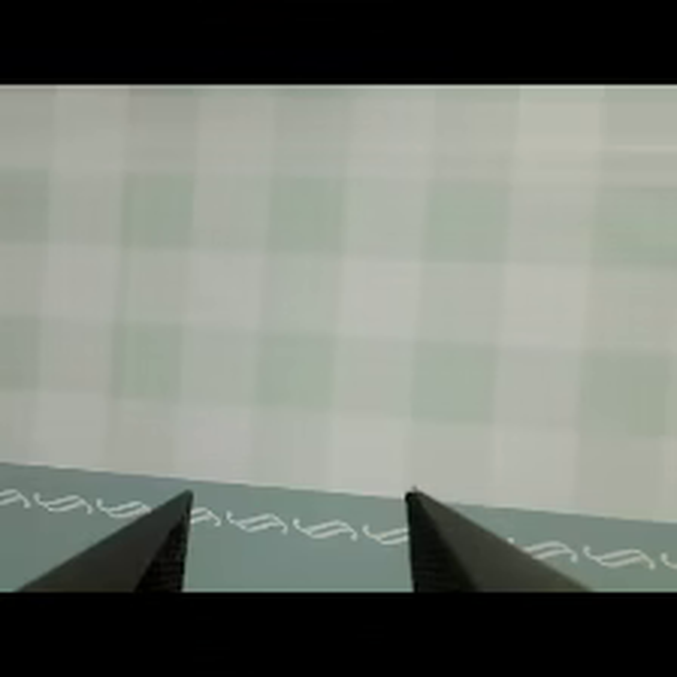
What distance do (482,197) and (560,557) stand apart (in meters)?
0.18

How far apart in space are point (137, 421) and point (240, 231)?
111 mm

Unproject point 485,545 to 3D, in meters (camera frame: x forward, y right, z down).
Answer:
(0.155, 0.043, 0.038)

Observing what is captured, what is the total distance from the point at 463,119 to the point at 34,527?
0.981 feet

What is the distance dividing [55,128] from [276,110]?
0.12 meters

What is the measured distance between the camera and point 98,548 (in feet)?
0.50

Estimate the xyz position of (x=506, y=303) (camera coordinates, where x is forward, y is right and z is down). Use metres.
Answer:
(0.333, 0.102, -0.035)

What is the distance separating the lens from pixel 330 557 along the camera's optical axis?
13.52 inches

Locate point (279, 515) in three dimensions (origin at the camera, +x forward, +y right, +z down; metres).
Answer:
(0.347, -0.007, 0.070)

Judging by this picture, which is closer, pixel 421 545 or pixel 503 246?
pixel 421 545

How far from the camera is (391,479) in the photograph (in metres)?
0.34

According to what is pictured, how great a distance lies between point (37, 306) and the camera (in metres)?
0.36

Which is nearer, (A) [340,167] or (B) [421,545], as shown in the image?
(B) [421,545]

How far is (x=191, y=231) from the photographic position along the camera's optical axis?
13.92 inches

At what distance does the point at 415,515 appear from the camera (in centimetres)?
18.4

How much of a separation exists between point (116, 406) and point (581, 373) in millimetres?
231

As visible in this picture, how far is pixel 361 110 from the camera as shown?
0.34 meters

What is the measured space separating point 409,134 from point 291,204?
0.07m

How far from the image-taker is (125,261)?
0.36 m

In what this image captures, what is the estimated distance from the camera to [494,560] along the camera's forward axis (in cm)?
14.7
